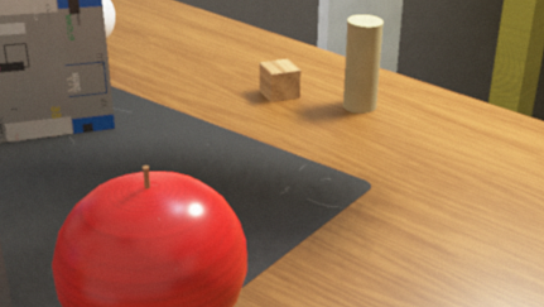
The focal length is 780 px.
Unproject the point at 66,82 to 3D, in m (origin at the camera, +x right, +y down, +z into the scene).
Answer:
(-0.135, -0.047, 0.542)

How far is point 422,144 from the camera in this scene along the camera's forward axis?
0.552 m

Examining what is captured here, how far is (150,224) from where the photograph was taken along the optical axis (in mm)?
330

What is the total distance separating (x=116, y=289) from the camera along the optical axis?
324 mm

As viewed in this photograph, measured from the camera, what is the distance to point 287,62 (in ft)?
2.035

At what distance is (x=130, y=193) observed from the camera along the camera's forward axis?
343 millimetres

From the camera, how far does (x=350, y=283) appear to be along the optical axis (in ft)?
1.350

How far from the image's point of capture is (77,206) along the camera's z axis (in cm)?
35.3

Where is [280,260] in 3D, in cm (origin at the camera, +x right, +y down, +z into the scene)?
(0.5, 5.9, 43.0)

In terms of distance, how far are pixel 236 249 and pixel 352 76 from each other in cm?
26.8

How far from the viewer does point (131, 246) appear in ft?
1.067

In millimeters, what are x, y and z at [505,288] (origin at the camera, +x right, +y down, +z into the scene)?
(125, 73, 406)

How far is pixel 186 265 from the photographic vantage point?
12.90 inches
